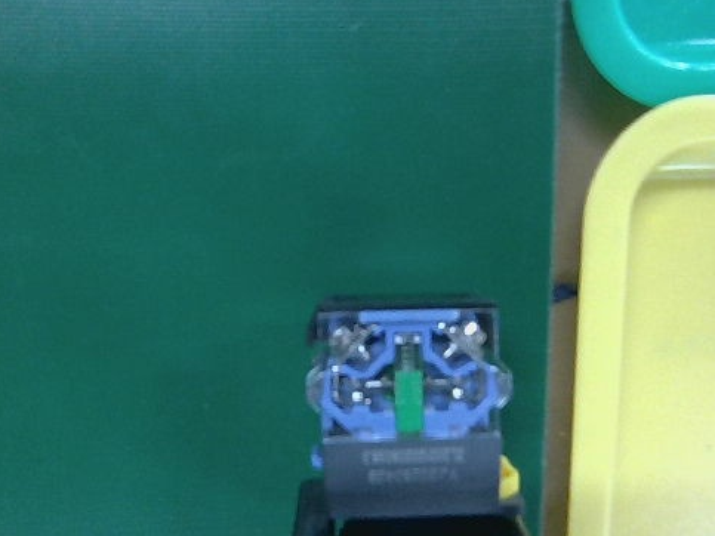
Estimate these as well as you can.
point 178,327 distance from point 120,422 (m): 0.026
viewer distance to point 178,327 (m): 0.159
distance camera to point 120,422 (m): 0.160
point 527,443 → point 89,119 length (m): 0.129
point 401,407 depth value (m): 0.136
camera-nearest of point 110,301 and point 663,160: point 110,301
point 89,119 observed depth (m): 0.151
